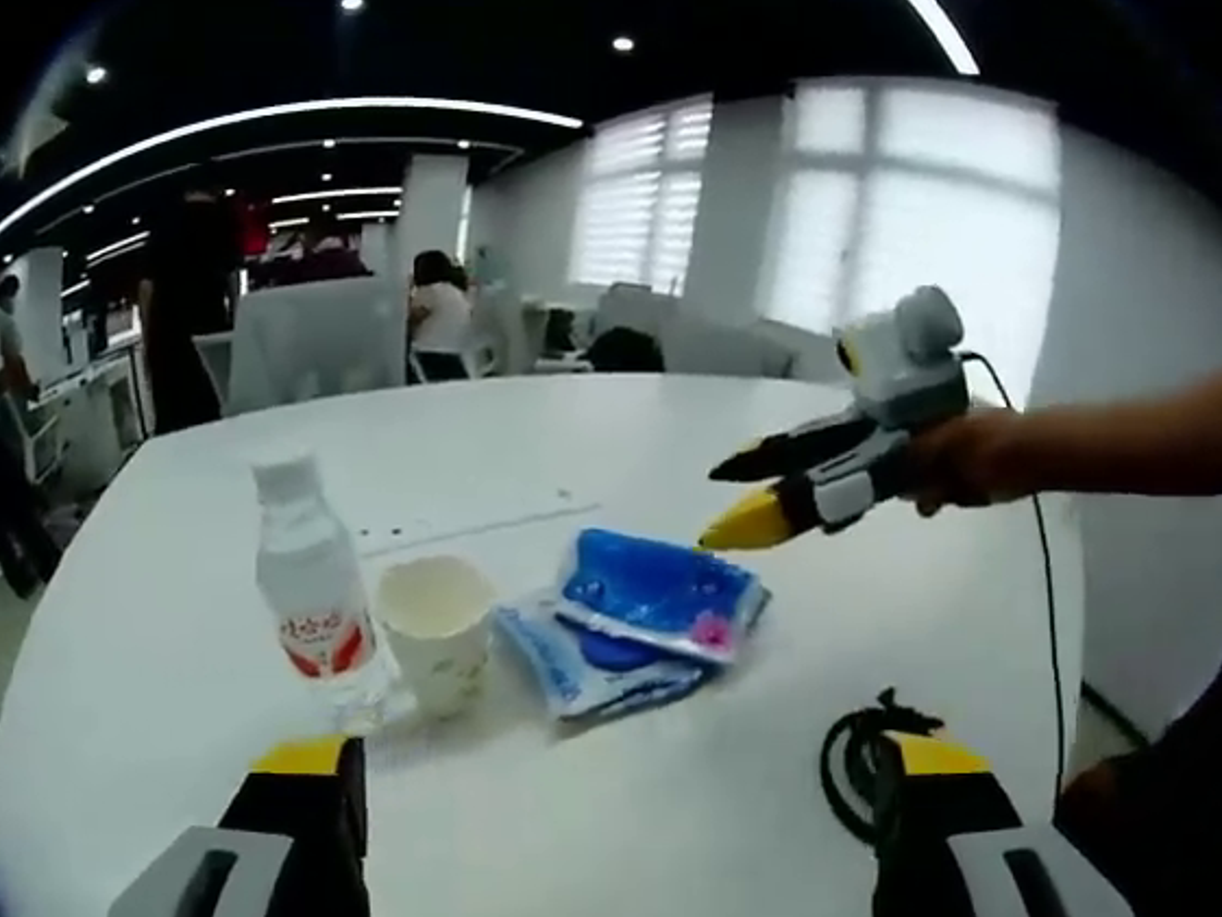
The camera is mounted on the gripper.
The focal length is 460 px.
1. First claim: the paper cup is closer to the camera than the blue pouch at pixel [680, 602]. Second claim: the blue pouch is closer to the camera than the paper cup. Which should be accepted, the first claim or the second claim?
The first claim.
2. Does the paper cup fall short of being as close to the camera as the blue pouch?
No.
3. Would it be a mistake to describe the blue pouch as being to the left of the paper cup in this photo?
Yes.
4. If the photo were rotated 90 degrees counterclockwise, would the blue pouch appear above or below the paper cup?
Above.
